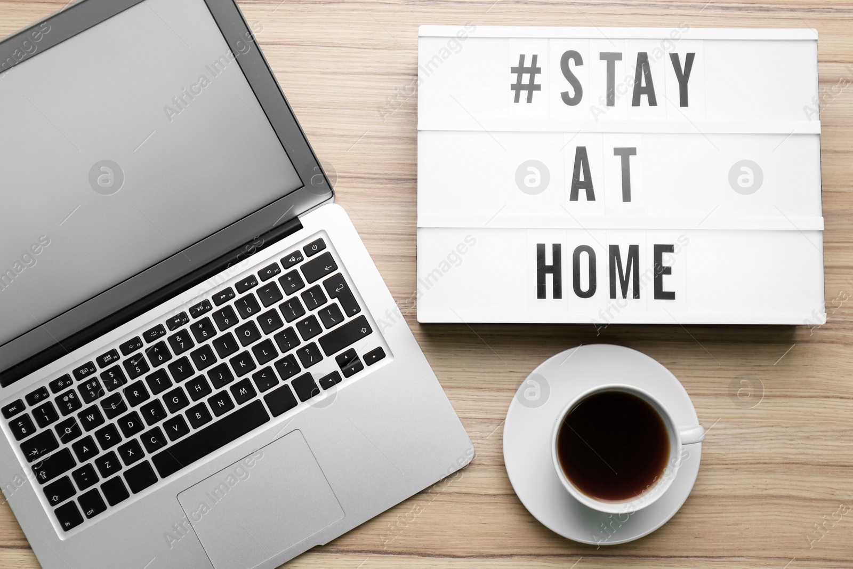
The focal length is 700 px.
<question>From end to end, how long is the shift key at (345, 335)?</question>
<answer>~3.8 centimetres</answer>
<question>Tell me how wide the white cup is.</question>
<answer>~8.8 centimetres</answer>
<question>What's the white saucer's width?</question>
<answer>~15.2 centimetres</answer>
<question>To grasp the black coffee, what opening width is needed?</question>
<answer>~8.0 centimetres</answer>
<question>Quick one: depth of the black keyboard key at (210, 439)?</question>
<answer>~51.5 centimetres</answer>
